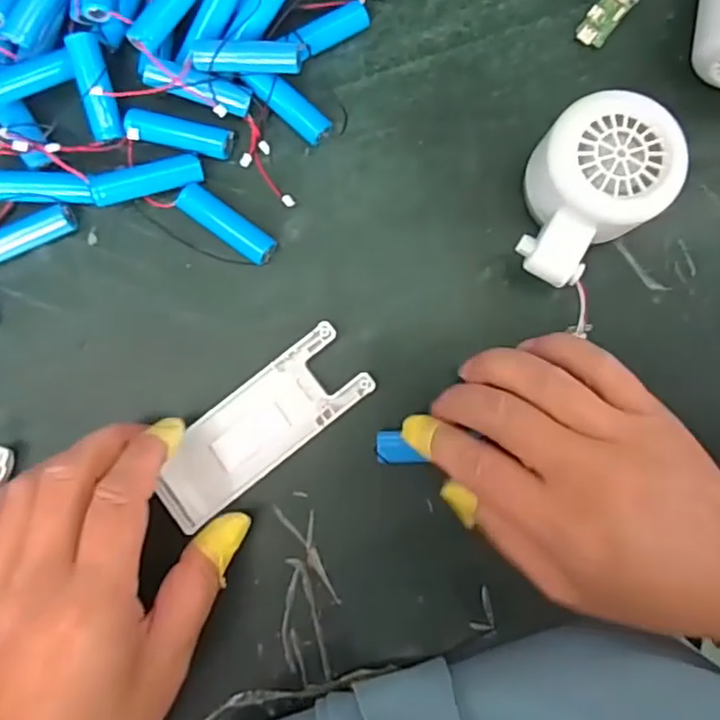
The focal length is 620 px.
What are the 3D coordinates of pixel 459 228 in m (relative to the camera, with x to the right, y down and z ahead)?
(0.050, -0.066, 0.298)

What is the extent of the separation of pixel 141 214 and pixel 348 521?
178 millimetres

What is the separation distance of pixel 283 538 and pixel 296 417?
0.056 m

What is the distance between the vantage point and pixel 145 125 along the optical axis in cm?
28.8

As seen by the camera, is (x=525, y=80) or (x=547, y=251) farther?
(x=525, y=80)

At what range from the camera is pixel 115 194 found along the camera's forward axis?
0.932ft

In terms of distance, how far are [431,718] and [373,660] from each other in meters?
0.051

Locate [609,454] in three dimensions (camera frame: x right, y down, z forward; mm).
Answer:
(91, 33, 227)

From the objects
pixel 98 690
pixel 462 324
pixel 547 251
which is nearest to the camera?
pixel 98 690

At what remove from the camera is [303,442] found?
29.7 cm

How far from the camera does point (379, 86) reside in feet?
0.972

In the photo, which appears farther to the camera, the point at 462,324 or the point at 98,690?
the point at 462,324

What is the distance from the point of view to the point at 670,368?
296mm

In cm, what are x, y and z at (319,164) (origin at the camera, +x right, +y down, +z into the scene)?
(-2.0, -9.8, 29.7)

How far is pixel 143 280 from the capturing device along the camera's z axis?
0.986 ft

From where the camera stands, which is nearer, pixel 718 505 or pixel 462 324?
pixel 718 505

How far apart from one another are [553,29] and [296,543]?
284mm

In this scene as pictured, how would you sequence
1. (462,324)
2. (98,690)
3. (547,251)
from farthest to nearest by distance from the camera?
(462,324) > (547,251) > (98,690)

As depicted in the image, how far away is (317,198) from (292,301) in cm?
5.2

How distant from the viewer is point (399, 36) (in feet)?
0.972

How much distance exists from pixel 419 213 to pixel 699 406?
0.163 meters

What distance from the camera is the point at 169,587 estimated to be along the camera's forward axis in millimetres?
269

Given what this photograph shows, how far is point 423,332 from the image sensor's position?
0.295 meters
